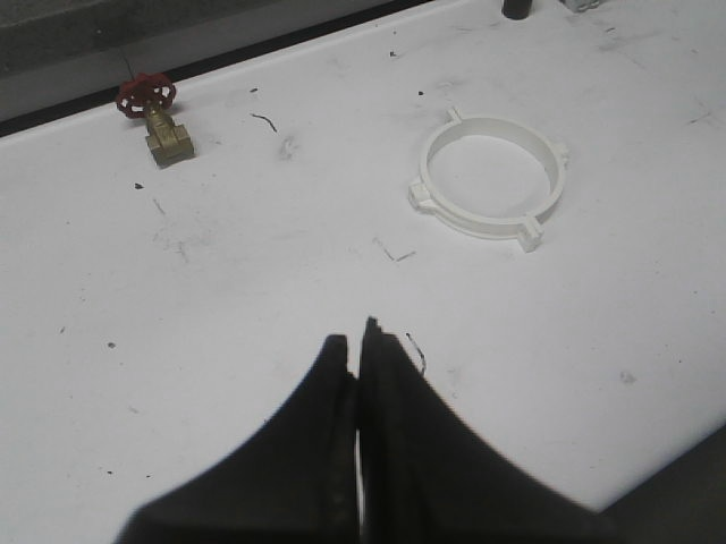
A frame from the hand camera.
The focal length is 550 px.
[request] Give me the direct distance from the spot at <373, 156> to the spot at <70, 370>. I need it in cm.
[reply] 28.4cm
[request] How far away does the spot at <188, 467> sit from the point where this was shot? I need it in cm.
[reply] 33.8cm
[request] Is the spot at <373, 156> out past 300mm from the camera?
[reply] yes
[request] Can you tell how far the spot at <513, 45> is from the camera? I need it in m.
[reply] 0.583m
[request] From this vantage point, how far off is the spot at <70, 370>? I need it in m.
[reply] 0.373m
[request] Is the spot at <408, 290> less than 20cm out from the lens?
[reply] no
